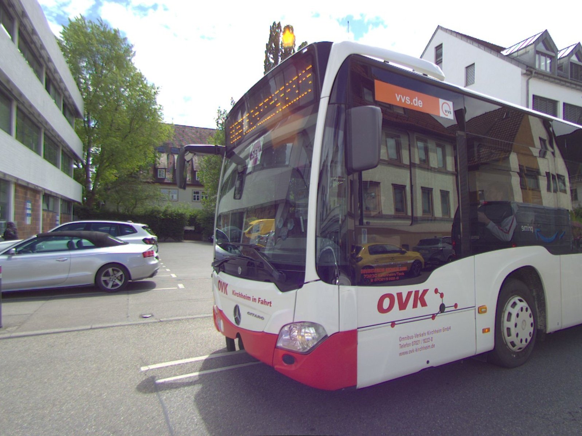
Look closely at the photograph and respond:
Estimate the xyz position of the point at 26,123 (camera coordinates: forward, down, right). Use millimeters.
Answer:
(21208, -5265, -15354)

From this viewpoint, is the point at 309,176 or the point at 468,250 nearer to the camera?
the point at 468,250

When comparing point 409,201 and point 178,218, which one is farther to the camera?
point 178,218

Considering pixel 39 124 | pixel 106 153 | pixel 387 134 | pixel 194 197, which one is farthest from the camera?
pixel 194 197

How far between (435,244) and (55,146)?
2975cm

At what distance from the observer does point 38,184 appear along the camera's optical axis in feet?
62.8

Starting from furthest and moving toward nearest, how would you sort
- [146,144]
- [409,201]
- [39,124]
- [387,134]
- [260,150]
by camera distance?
[146,144] → [39,124] → [260,150] → [409,201] → [387,134]

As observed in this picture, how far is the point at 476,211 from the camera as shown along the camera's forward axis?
3549mm

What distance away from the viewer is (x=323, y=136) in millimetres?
3529

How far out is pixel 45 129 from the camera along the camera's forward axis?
22.7m

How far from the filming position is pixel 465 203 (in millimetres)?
3676

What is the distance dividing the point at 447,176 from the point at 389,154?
1261 mm

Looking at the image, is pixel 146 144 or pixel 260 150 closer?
pixel 260 150

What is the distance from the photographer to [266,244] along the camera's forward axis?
4.47 meters

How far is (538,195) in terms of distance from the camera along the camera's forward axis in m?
7.28

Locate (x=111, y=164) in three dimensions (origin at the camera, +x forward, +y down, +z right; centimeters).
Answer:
(4078, -576, -2011)

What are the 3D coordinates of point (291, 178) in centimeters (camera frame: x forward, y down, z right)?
(422, -45, 1)

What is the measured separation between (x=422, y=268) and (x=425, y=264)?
0.06 metres

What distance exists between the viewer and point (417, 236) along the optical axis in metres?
3.42

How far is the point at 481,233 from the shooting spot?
11.6ft

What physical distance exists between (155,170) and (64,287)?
52.6m

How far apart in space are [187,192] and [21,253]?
53.0 meters

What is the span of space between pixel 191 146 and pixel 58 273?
5898 cm
